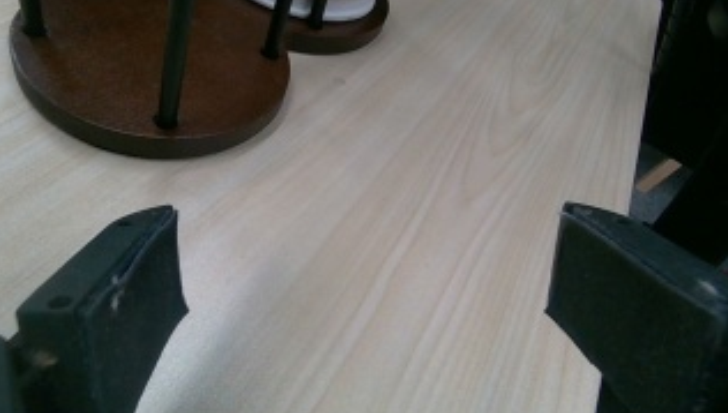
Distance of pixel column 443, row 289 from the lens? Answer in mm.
Estimated at 186 millimeters.
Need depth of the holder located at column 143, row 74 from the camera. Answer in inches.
Estimated at 7.1 inches.
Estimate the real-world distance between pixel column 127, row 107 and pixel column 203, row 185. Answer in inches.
Around 1.5 inches.
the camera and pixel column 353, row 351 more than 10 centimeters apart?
Yes
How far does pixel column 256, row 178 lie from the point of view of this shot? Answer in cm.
Roughly 18.5 centimeters.
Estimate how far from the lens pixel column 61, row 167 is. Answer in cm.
The depth is 15.7 centimeters.
